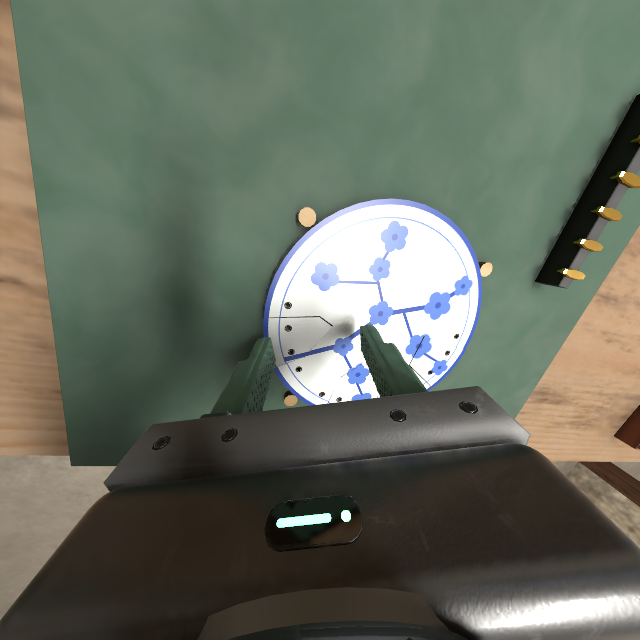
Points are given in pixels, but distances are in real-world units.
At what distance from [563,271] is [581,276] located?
0.066 feet

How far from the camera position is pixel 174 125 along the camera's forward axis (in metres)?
0.127

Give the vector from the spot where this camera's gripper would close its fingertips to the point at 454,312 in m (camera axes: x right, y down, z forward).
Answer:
(0.120, -0.024, 0.034)

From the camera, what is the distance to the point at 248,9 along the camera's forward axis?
0.382ft

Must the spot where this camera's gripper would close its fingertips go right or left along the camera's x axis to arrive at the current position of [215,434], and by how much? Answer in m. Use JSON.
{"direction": "left", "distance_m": 0.029}

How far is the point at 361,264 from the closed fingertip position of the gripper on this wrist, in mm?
67

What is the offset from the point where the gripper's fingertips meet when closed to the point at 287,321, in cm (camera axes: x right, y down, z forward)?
(-2.3, -1.6, 0.8)

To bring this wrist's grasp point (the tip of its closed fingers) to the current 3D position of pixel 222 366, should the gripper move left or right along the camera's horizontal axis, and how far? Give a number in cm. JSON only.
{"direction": "left", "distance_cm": 7.8}

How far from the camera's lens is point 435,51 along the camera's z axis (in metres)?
0.137

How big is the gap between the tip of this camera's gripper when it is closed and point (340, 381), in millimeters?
57

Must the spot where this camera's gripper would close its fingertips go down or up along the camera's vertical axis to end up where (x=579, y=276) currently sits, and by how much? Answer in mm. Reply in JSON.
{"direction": "up", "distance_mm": 54}

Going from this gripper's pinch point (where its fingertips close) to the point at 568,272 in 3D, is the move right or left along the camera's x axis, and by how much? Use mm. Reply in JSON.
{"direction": "right", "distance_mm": 209}

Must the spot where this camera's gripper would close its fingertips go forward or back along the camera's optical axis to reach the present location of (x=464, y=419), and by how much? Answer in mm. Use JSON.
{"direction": "back", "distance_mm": 101}

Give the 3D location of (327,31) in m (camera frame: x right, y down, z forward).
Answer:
(0.004, -0.161, 0.125)

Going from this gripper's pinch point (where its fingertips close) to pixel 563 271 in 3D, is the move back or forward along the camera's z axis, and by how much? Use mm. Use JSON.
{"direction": "forward", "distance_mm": 24}

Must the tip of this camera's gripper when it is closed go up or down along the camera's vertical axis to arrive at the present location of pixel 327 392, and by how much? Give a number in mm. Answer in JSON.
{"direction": "down", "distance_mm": 48}

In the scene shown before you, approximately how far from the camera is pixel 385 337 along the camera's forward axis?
19.3cm

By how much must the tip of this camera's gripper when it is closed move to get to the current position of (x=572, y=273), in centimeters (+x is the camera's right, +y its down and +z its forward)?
(21.3, -5.6, 2.5)
